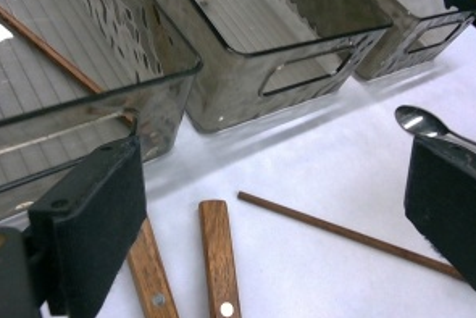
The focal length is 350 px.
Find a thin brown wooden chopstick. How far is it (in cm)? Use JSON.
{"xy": [359, 238], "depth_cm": 23.1}
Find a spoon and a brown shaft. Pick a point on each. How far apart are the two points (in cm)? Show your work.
Spoon: pixel (415, 118), depth ≈ 32.9 cm
Brown shaft: pixel (221, 275), depth ≈ 17.5 cm
Offset in the image plane ≈ 19.0 cm
Depth offset = 32.9 − 17.5 = 15.4 cm
Distance = √(offset in the image plane² + depth offset²) = √(19.0² + 15.4²) = 24.5 cm
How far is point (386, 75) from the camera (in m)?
0.361
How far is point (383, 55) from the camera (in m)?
0.316
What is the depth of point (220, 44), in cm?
18.5
